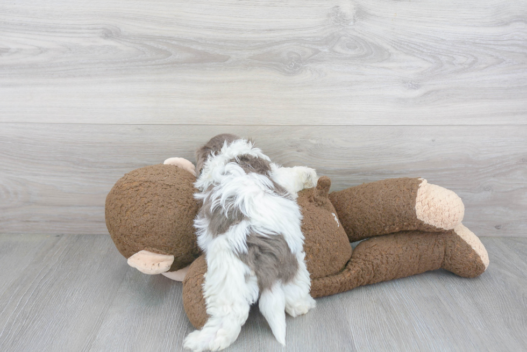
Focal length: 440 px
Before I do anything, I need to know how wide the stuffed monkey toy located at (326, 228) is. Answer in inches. 6.4
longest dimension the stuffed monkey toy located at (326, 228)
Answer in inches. 22.8
